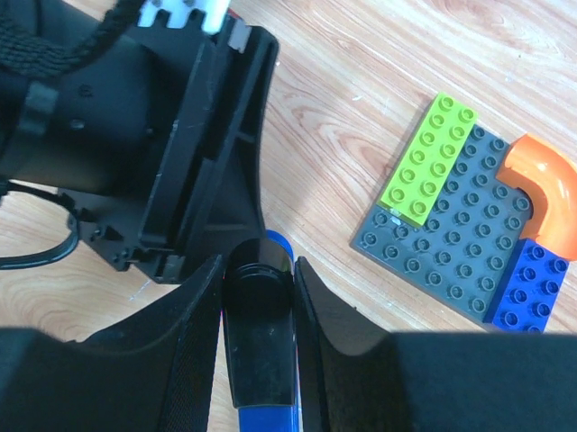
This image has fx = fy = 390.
- Which one is more distant from the lens: the point at (277, 117) or the point at (87, 56)?
- the point at (277, 117)
- Is the point at (422, 198) less than 170 mm away from where the picture was taken?
- no
- Quick one: depth of the point at (428, 200)? (in mm)
- ~255 mm
- distance the point at (87, 56) and the point at (428, 200)
(in mm)
- ~216 mm
- Identify the one closer to the camera: the point at (370, 285) or the point at (412, 60).
- the point at (370, 285)
- 40 mm: is the point at (38, 45) farther than that from the camera?
- yes
- Estimate the real-world distance between the point at (422, 198) and the point at (38, 45). (in mm)
- ~223 mm
- What is the direct line distance between the point at (370, 285) and the point at (412, 60)? (in mm)
- ~179 mm
